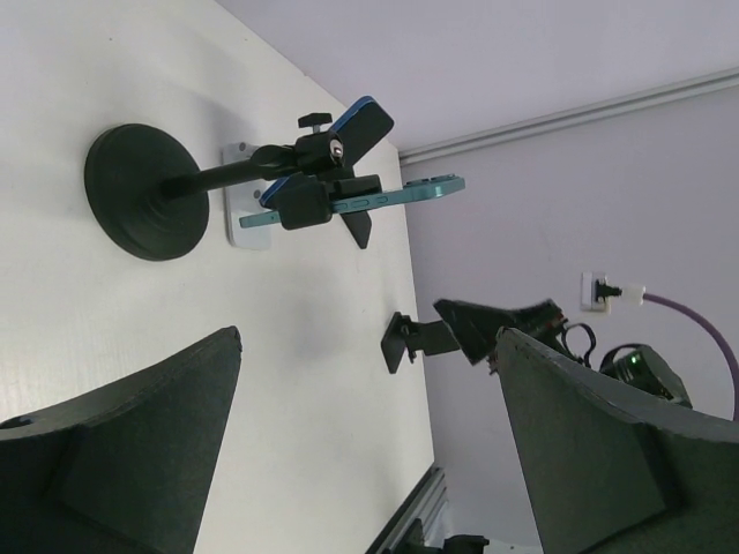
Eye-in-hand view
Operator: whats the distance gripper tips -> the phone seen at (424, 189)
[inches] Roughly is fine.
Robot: Estimated at 5 in.
